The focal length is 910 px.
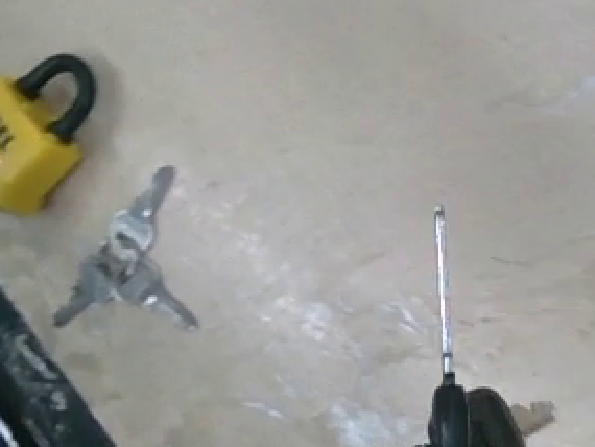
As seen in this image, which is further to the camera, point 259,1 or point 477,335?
point 259,1

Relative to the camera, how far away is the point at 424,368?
0.330 metres

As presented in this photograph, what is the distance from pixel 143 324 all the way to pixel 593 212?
188mm

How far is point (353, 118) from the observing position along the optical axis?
1.148ft

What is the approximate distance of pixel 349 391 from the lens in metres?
0.343

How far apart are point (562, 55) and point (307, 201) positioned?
0.363 feet

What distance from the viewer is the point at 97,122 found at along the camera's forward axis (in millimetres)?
402

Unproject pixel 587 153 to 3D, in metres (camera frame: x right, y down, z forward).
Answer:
(0.102, -0.025, 0.309)

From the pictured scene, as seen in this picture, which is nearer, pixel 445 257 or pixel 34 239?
pixel 445 257

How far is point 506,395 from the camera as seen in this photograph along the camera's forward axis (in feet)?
1.035

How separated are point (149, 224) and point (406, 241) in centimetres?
11.0

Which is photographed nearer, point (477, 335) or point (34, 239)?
point (477, 335)

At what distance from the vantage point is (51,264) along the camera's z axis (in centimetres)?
40.8

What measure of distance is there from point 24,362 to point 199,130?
127 millimetres

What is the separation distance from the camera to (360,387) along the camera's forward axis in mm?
341

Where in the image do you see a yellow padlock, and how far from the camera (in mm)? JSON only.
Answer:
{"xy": [17, 132], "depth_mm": 385}

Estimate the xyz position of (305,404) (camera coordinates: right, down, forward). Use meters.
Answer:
(0.004, 0.069, 0.351)

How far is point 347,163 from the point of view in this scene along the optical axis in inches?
13.77
